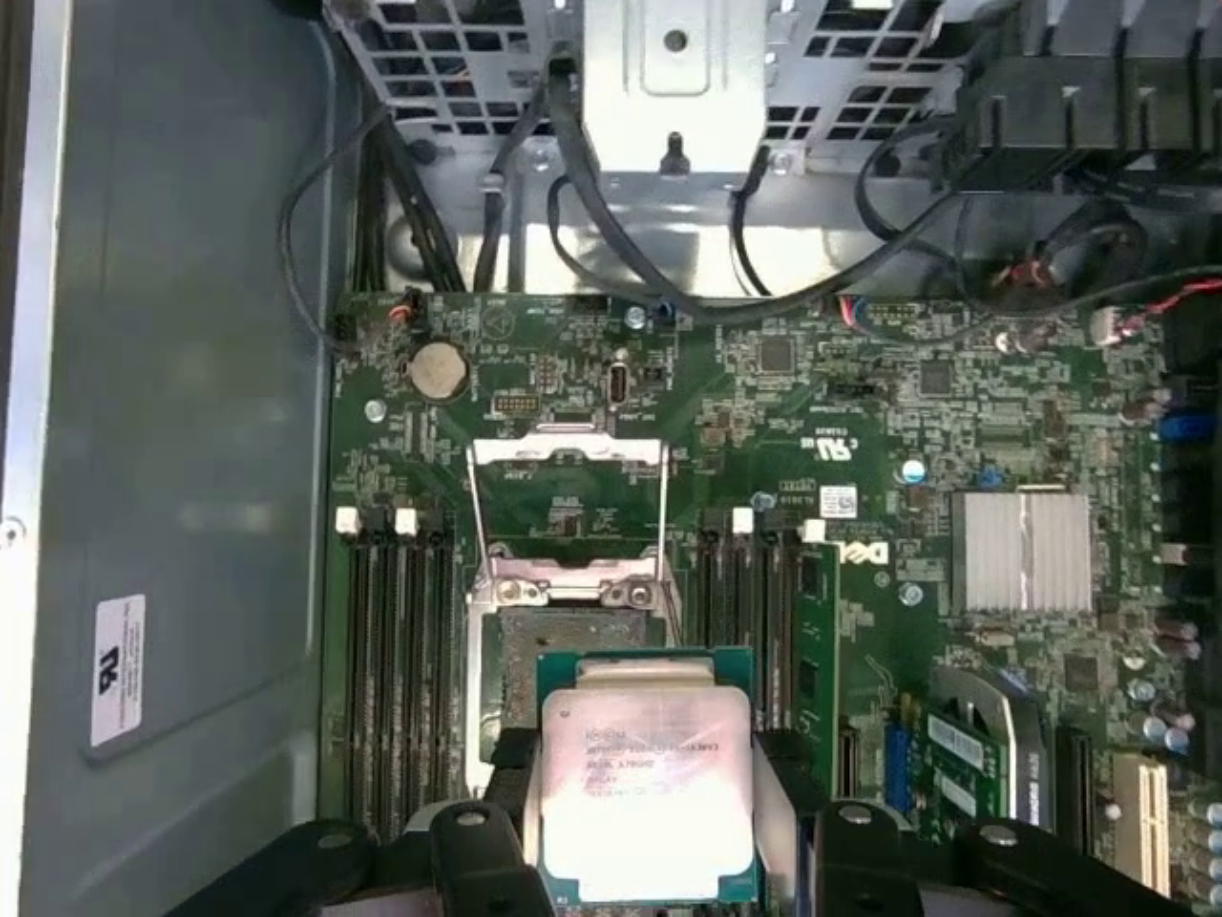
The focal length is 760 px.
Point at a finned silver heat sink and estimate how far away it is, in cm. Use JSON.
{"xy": [1026, 554], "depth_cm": 26.1}
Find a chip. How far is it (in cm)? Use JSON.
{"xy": [648, 784], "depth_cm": 15.0}
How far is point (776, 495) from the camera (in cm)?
27.3
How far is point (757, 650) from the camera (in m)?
0.265
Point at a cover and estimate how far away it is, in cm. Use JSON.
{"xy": [520, 451], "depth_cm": 23.1}
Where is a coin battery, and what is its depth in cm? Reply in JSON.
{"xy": [442, 369], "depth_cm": 27.1}
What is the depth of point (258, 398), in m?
0.226
